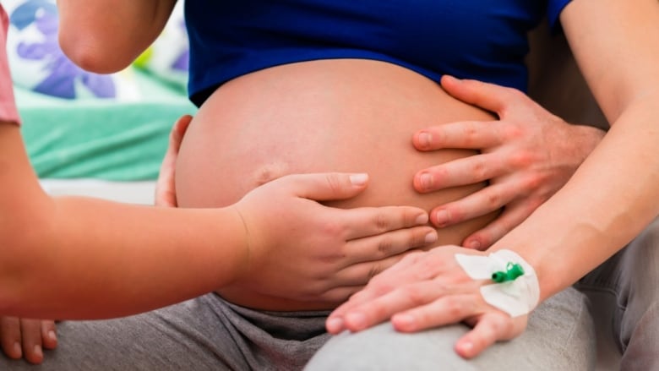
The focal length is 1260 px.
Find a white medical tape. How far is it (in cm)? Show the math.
Position in the image: (506, 291)
Edge pixels: (456, 253), (536, 304)
Size in pixels = √((536 - 456)² + (304 - 253)²) = 95 px
True size ≈ 8.5 cm
Distance from the camera = focal length × true size / size in pixels = 1260 × 8.5 / 95 = 112.7 cm
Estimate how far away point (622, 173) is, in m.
1.228
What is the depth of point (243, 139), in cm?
129.4
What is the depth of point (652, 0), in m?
1.340
